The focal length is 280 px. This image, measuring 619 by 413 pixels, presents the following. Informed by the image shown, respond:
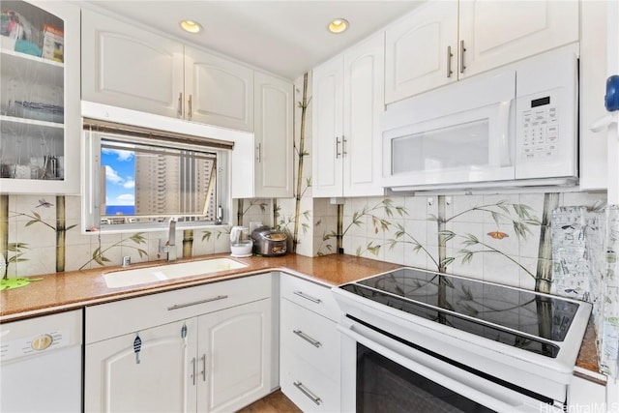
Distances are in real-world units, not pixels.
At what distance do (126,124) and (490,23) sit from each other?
2016 millimetres

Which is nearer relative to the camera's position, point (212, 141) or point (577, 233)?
point (577, 233)

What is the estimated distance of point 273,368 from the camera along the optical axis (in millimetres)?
1739

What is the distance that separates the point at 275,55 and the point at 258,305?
161cm

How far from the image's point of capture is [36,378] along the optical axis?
103 cm

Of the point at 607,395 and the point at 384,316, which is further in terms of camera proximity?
the point at 384,316

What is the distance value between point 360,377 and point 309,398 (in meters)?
0.46

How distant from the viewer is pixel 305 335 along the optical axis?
1.57 metres

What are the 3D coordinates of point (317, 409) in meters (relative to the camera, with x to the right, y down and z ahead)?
(0.04, 1.10, 1.50)

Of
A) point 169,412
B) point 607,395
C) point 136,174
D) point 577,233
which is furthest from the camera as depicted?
point 136,174

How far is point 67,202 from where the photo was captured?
5.09 feet

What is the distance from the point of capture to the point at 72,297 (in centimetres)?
113

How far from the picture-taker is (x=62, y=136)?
1.32 m

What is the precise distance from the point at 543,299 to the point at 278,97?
197 centimetres

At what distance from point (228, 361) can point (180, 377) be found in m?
0.25

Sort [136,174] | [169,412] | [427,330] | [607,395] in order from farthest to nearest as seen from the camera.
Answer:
[136,174], [169,412], [427,330], [607,395]

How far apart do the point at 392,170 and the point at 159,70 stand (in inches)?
55.6

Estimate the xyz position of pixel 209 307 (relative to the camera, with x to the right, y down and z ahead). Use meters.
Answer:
(-0.53, 0.54, 1.47)

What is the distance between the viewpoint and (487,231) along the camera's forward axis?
55.7 inches

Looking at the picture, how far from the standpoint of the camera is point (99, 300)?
1154 mm

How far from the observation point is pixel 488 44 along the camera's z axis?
3.68 ft

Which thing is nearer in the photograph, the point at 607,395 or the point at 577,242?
the point at 607,395

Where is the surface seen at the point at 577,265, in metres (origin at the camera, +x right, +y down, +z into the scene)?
(1.12, 0.25, 1.15)
